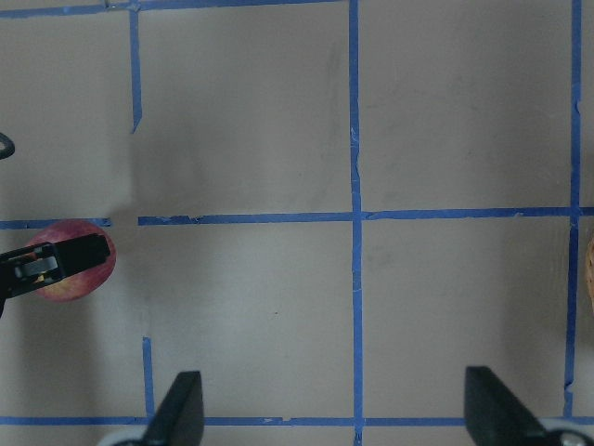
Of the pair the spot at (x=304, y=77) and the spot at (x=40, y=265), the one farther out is the spot at (x=304, y=77).
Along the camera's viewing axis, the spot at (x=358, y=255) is 483 mm out.
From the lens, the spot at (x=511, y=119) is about 465 mm away.
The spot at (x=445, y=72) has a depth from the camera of 465 mm.
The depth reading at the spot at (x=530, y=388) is 484 mm.
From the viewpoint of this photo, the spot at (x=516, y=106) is 464 mm away.
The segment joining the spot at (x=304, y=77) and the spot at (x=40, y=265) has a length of 314 mm.
